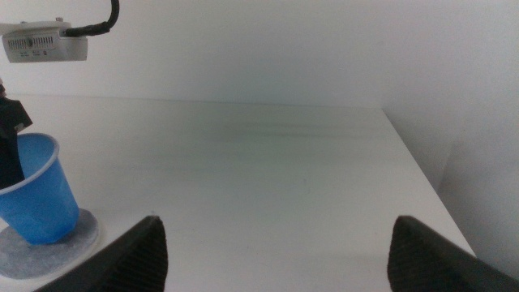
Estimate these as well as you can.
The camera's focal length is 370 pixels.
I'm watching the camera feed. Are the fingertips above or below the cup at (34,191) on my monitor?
Below.
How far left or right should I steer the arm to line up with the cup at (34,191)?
Left: 7.4 in.
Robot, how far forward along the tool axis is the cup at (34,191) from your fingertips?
6.5 in.
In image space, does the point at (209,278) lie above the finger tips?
No.
